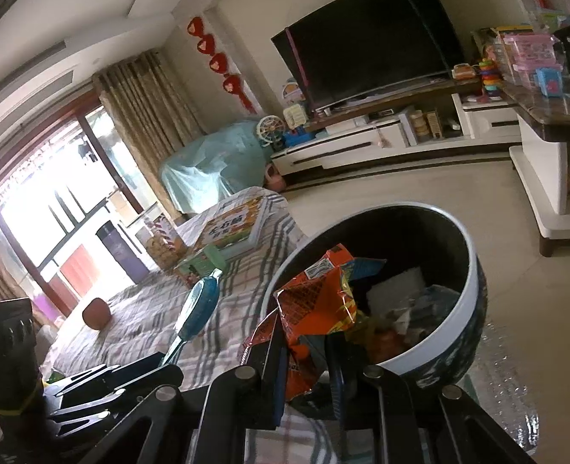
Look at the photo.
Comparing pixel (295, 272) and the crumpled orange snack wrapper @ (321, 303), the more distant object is pixel (295, 272).
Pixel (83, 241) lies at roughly 285.6 centimetres from the camera.
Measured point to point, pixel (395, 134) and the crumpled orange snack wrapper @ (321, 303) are 162.6 centimetres apart.
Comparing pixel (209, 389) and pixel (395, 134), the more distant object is pixel (395, 134).
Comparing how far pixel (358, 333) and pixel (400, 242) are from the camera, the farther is pixel (400, 242).
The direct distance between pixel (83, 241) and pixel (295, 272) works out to 381.9 centimetres.
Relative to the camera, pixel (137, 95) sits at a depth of 220.8 centimetres.
